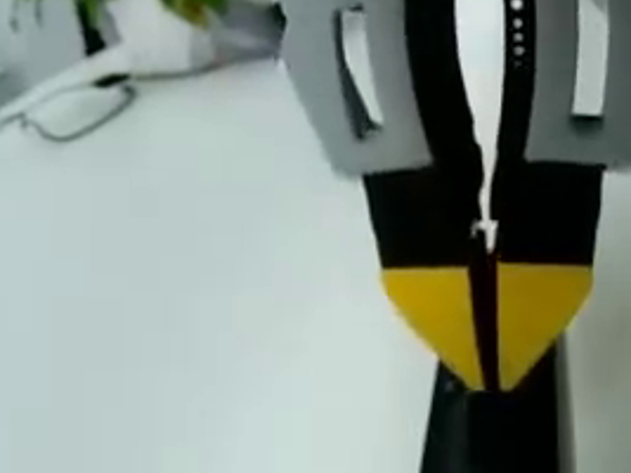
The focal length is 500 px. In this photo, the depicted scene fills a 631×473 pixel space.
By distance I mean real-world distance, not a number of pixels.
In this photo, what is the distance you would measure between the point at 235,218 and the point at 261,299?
75 mm

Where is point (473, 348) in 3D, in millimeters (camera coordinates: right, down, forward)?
(38, 28, 115)

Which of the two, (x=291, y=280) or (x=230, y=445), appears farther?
(x=291, y=280)

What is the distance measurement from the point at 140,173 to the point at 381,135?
315 millimetres

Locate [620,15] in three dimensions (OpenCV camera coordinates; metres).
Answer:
(0.050, -0.041, 0.070)

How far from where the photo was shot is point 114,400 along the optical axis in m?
0.185

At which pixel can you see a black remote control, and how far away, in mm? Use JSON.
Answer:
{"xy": [488, 469], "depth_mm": 110}

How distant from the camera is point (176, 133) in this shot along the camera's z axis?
1.411 feet

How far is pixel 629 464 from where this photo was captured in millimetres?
111

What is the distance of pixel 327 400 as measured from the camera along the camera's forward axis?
0.534 feet

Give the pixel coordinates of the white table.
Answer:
(62, 363)

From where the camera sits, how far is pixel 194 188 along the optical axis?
0.326 metres

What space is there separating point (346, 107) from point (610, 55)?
5.1 cm

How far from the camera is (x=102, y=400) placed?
18.7 cm

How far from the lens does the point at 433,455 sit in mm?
121

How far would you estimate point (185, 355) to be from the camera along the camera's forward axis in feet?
0.650

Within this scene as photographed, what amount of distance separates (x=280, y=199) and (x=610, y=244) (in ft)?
0.582

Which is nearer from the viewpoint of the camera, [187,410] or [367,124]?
[367,124]

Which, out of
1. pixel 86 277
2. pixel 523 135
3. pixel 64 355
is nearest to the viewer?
pixel 523 135
